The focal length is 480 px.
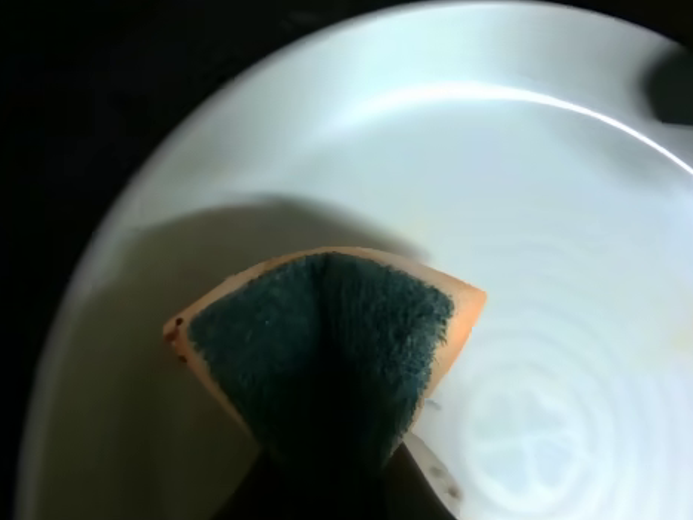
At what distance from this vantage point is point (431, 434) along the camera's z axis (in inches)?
4.12

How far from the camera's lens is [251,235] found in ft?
0.34

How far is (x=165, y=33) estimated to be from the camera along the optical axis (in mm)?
111

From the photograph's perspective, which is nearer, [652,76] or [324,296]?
[324,296]

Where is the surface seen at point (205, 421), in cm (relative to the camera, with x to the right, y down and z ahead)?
(-2.9, 3.3, 9.6)

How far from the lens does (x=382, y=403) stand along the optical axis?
7.1cm

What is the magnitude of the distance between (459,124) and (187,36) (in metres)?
0.07

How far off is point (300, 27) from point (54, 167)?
0.07 m

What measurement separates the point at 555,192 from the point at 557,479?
0.07 metres

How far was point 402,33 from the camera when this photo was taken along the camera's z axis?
0.359 ft

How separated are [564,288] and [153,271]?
0.09 meters

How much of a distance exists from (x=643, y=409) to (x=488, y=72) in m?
0.09

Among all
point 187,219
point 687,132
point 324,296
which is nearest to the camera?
point 324,296

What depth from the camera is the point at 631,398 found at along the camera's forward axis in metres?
0.11

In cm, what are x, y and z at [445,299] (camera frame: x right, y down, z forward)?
(1.6, 0.6, 7.6)

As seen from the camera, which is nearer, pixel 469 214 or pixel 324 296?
pixel 324 296

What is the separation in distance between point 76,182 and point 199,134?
29 millimetres

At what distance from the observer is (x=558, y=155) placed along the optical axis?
0.12 metres

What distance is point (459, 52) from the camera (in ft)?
0.37

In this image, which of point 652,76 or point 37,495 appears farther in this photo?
point 652,76

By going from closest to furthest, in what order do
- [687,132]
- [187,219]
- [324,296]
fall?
[324,296]
[187,219]
[687,132]

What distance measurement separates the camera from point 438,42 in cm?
11.2

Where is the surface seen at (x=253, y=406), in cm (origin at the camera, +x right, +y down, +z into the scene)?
(-1.4, 2.2, 7.1)
